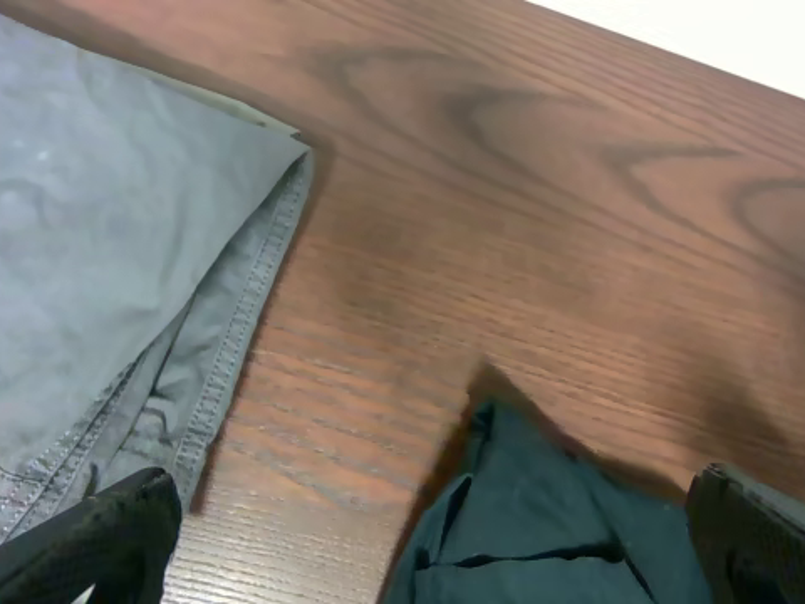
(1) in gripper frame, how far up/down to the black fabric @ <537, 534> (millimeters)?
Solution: The gripper's vertical error to the black fabric @ <537, 534>, expressed in its own frame, is 175 millimeters down.
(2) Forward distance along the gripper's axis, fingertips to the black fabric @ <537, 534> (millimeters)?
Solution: Along the gripper's pointing direction, the black fabric @ <537, 534> lies ahead of the fingertips by 143 millimeters.
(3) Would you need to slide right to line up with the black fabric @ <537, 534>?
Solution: yes
